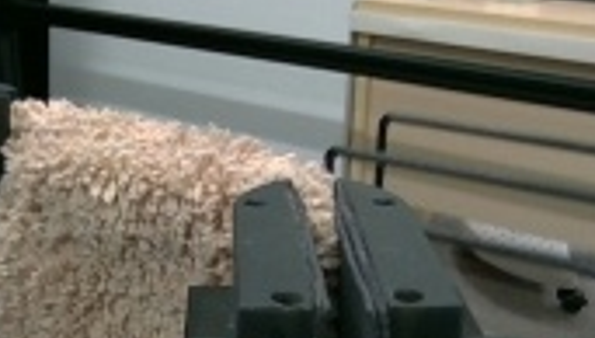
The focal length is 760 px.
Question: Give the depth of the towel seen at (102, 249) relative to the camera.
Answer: Around 15.5 centimetres

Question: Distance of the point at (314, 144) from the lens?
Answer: Around 165.0 centimetres

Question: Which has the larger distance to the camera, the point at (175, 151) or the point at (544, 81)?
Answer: The point at (544, 81)

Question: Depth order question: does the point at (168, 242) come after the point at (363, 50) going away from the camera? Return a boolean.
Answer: False

